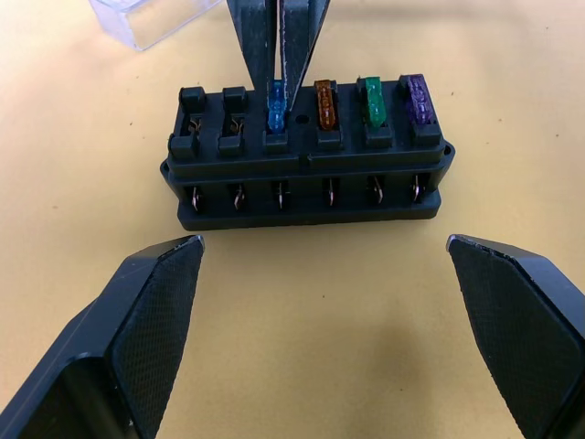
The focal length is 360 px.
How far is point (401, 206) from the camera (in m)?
0.126
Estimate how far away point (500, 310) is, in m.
0.076
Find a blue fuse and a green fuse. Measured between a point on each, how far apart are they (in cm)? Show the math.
Blue fuse: at (277, 101), depth ≈ 11.6 cm
Green fuse: at (377, 107), depth ≈ 11.5 cm
Gap in the image plane ≈ 3.2 cm
Depth gap = 11.6 − 11.5 = 0.1 cm
Total distance = √(gap in the image plane² + depth gap²) = √(3.2² + 0.1²) = 3.2 cm
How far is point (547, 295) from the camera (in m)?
0.063
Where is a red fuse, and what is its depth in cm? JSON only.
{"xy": [327, 119], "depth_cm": 11.4}
